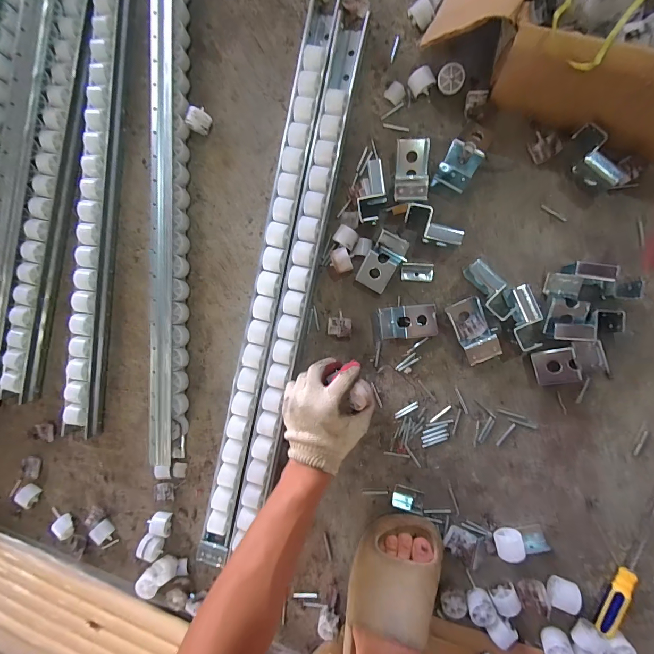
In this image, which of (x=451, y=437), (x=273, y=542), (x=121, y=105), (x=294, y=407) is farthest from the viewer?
(x=121, y=105)

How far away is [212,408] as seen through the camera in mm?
565

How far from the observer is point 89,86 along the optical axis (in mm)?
531

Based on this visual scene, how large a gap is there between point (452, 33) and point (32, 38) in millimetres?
609

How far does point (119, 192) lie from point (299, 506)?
54.1 centimetres

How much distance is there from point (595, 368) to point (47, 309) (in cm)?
84.3

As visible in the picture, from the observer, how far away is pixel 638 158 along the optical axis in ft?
1.400

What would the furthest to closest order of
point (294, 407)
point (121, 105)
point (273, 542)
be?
1. point (121, 105)
2. point (294, 407)
3. point (273, 542)

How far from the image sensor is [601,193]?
45.1 cm

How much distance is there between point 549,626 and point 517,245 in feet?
1.711

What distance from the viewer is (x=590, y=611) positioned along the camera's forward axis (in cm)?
45.7

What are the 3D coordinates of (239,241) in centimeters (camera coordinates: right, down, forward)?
(-13.6, -13.4, 54.2)

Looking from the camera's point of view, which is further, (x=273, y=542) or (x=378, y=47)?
(x=378, y=47)

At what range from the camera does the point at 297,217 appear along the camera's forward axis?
0.489 metres

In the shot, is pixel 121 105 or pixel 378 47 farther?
pixel 121 105

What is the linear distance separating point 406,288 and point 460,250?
9.3 cm

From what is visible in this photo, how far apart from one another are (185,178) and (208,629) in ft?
1.839

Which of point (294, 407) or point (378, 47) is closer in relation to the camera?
point (294, 407)

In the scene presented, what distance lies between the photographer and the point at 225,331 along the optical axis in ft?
1.820

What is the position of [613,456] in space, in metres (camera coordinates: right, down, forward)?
(0.381, 0.172, 0.454)

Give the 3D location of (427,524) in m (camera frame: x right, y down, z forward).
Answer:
(0.137, 0.269, 0.472)

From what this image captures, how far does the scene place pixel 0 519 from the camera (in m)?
0.672

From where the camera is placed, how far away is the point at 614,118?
39.5cm
